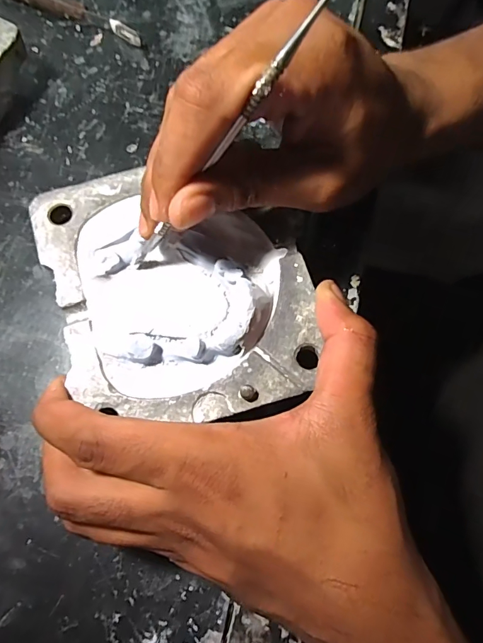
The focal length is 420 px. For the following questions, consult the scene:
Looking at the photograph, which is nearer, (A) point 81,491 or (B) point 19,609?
(A) point 81,491

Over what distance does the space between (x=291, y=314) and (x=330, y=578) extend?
0.100 metres

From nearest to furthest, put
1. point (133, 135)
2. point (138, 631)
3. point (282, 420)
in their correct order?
point (282, 420) < point (138, 631) < point (133, 135)

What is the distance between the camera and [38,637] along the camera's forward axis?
18.5 centimetres

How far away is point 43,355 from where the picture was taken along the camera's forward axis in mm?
229

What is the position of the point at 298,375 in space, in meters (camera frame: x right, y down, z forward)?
(0.025, 0.023, 0.173)

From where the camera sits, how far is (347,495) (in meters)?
0.143

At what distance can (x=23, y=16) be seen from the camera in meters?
0.309

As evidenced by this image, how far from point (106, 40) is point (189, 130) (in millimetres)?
222

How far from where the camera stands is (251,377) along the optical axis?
0.569 feet

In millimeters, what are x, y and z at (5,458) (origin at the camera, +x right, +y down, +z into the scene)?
(-118, 70, 213)

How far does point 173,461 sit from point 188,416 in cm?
3.0

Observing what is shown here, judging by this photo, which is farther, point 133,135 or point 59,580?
point 133,135

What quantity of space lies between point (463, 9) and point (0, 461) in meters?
1.329

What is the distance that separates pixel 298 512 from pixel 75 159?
244 mm

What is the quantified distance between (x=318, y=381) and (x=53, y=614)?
0.162 m

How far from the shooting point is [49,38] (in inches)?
11.94

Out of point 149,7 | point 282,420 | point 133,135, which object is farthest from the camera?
point 149,7

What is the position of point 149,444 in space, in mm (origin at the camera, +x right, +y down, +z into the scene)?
(-31, 43, 143)

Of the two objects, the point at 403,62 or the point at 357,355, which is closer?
the point at 357,355

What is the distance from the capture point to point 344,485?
0.472 ft

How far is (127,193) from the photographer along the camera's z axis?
0.203 m

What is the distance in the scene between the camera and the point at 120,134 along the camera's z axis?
10.70 inches
